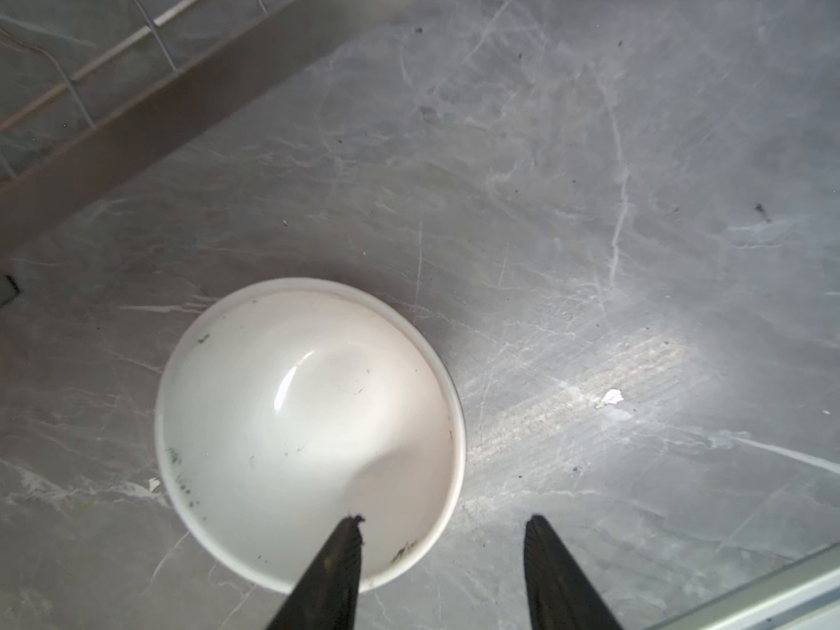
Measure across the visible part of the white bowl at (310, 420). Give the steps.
Actual size ~ 12.1 cm
Opposite edges: (155, 437), (464, 432)
Size in pixels = sqrt((464 - 155)**2 + (437 - 432)**2) = 309 px
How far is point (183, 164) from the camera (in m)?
0.18
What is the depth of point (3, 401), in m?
0.21
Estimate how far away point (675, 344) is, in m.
0.19
